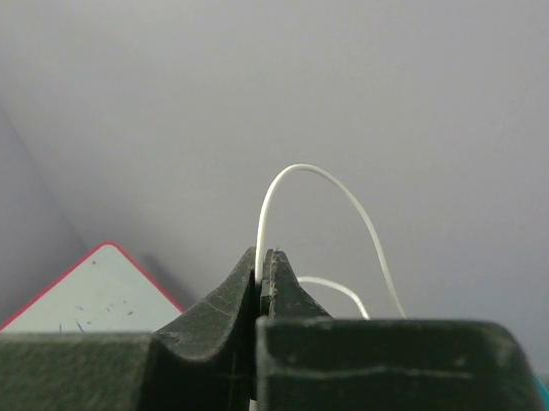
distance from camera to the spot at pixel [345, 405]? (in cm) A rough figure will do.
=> 3 centimetres.
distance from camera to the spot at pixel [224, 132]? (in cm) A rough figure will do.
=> 66 centimetres.
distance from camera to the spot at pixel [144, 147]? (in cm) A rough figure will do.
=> 73 centimetres.
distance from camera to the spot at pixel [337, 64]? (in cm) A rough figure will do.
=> 54 centimetres.
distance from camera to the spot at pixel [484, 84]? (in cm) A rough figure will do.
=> 49 centimetres.
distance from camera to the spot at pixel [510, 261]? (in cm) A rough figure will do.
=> 61 centimetres.
